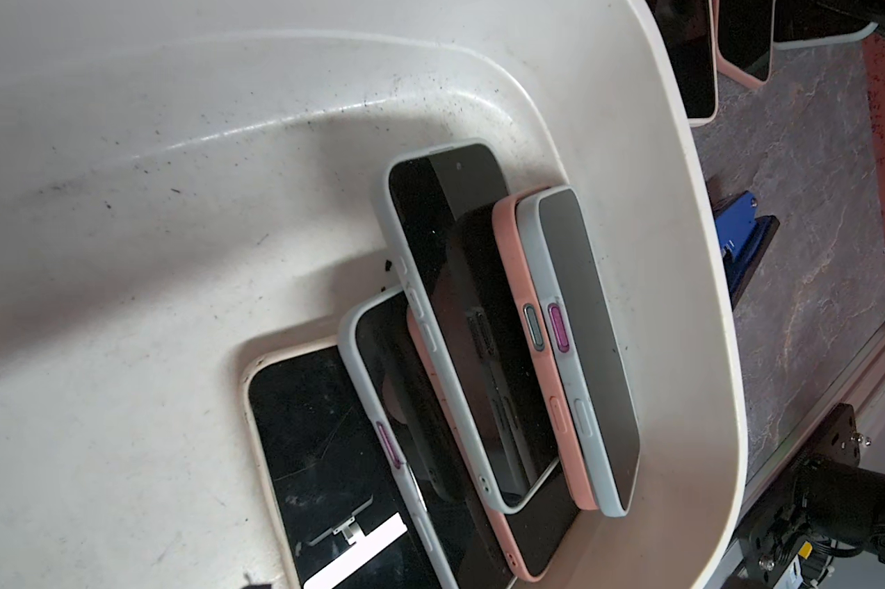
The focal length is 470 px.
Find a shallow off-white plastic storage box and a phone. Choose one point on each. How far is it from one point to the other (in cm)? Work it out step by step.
Shallow off-white plastic storage box: at (128, 114), depth ≈ 15.3 cm
Phone: at (614, 416), depth ≈ 25.5 cm
Offset across the image ≈ 21.3 cm
Depth offset = 25.5 − 15.3 = 10.2 cm
Distance = √(offset across the image² + depth offset²) = √(21.3² + 10.2²) = 23.6 cm
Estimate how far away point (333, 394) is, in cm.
19.4
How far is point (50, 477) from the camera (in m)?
0.156
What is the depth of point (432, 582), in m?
0.222
